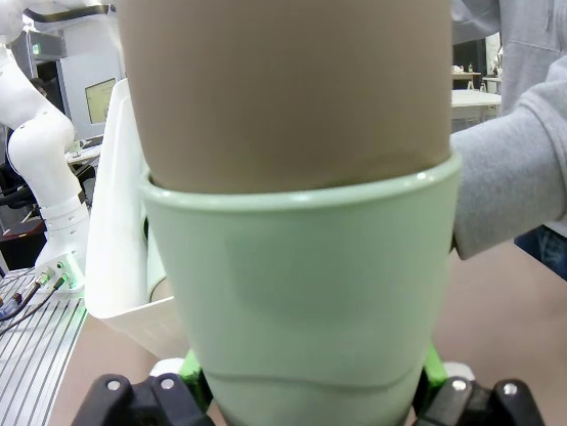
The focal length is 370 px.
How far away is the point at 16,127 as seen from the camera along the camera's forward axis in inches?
25.37

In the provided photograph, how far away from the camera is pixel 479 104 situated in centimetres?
174.2

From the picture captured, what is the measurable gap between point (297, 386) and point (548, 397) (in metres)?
0.290

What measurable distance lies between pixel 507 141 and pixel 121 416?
0.209 meters

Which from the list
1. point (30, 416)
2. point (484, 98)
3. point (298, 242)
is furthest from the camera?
point (484, 98)

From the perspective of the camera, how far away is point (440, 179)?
0.206 ft

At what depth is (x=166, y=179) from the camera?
2.70 inches

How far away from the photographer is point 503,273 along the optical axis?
397 mm

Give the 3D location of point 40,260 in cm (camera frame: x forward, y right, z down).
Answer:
(74.8, -58.8, 11.4)

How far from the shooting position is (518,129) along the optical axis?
0.560ft

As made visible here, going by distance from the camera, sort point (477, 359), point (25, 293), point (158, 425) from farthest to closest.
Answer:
point (25, 293)
point (477, 359)
point (158, 425)

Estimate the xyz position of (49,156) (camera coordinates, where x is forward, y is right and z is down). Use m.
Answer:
(0.636, -0.476, -0.115)

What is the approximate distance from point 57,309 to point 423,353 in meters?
0.843

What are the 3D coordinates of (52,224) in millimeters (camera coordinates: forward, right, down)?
(720, -524, 26)

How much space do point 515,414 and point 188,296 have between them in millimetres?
85

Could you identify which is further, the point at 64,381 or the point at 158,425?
the point at 64,381

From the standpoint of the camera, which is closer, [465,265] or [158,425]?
[158,425]

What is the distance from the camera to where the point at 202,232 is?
64mm

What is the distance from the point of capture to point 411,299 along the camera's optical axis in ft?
0.234

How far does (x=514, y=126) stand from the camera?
173 millimetres

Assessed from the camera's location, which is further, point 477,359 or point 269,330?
point 477,359

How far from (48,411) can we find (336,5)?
64.1cm

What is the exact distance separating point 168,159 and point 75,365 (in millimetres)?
402
